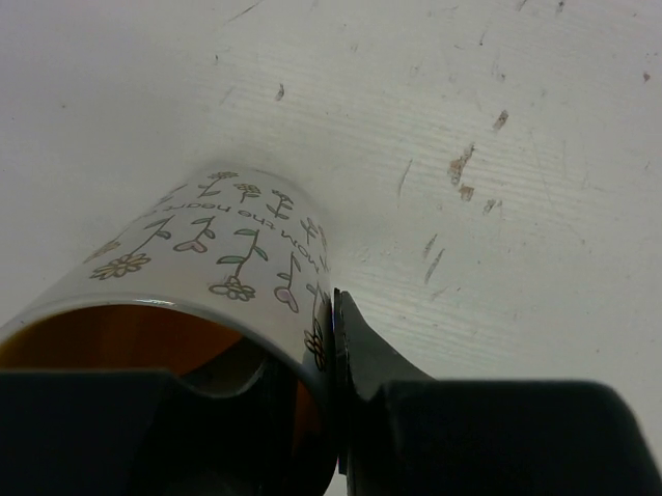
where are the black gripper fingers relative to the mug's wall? one inside the mug, one outside
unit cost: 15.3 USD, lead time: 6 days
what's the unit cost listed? 15.3 USD
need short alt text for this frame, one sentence A black gripper straddles the rim of a flower-patterned mug over a scuffed white surface.
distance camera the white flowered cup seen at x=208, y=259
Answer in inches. 4.1 in
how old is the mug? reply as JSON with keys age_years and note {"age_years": null, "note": "can't tell the mug's age from a photo"}
